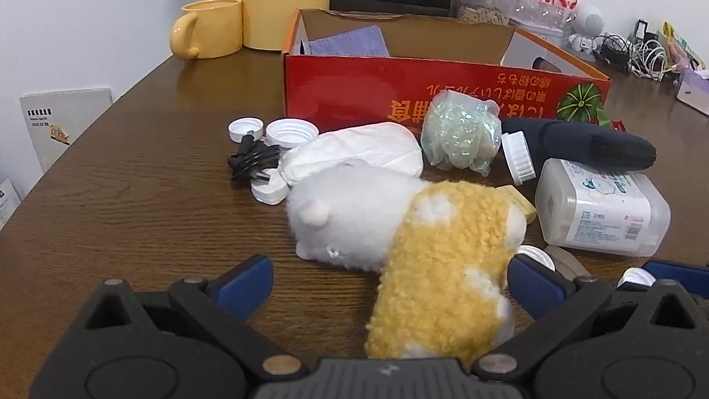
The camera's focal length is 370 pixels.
Operator: Which is nearer to bumping into the bottom border of the picture: the yellow-and-white plush toy or the iridescent wrapped ball?
Robot: the yellow-and-white plush toy
Operator: If the image is revealed gradually from the bottom up, which of the iridescent wrapped ball or the yellow-and-white plush toy appears first?
Robot: the yellow-and-white plush toy
